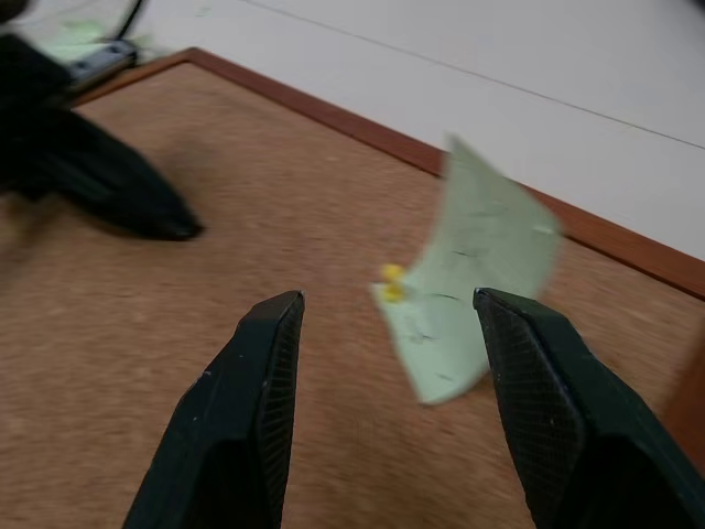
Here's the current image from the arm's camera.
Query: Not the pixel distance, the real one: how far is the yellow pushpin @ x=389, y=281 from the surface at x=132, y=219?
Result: roughly 10.8 centimeters
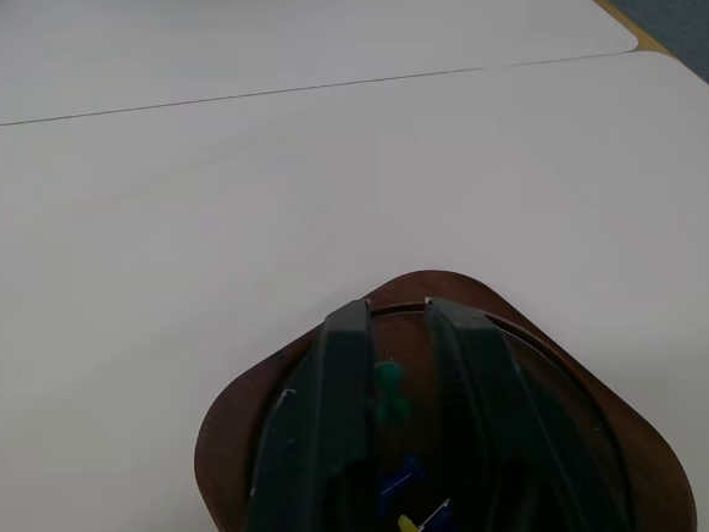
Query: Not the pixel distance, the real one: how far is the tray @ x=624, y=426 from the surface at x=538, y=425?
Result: roughly 7.0 centimeters
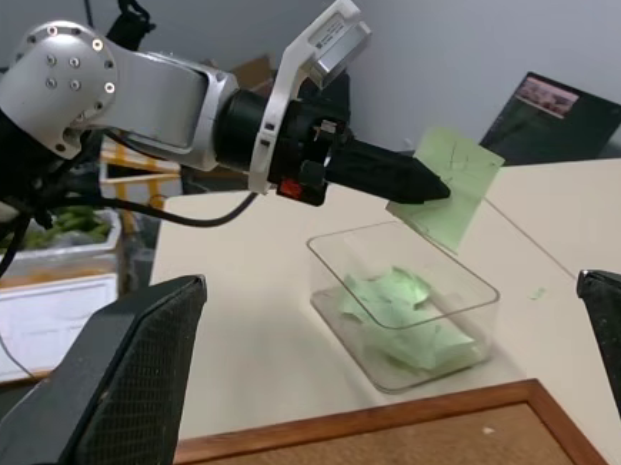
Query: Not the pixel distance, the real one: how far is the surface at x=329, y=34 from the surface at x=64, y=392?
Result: roughly 29.0 centimeters
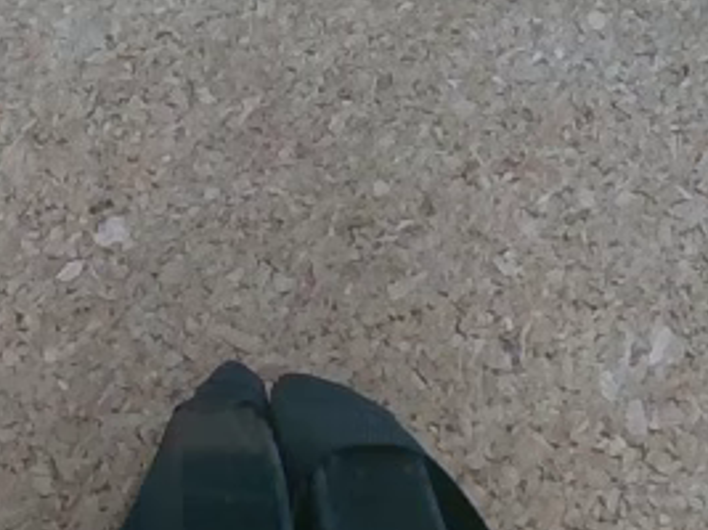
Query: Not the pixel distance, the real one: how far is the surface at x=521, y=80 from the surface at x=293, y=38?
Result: roughly 2.9 centimeters
